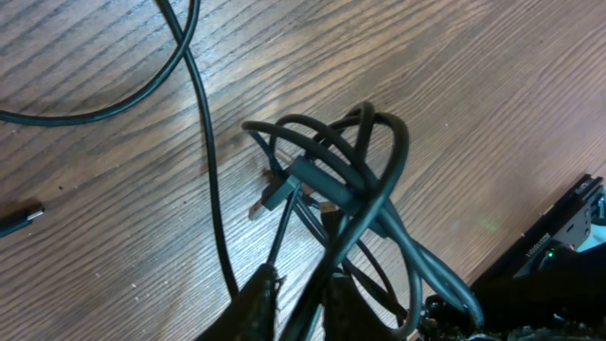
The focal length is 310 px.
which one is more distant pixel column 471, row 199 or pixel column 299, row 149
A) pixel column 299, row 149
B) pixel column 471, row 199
B
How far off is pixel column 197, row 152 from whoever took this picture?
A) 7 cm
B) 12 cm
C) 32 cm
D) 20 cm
D
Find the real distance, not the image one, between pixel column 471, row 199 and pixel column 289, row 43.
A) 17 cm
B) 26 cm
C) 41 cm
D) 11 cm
B
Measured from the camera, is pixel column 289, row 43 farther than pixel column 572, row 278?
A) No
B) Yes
B
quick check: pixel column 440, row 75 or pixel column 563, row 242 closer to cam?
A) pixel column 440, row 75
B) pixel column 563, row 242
A
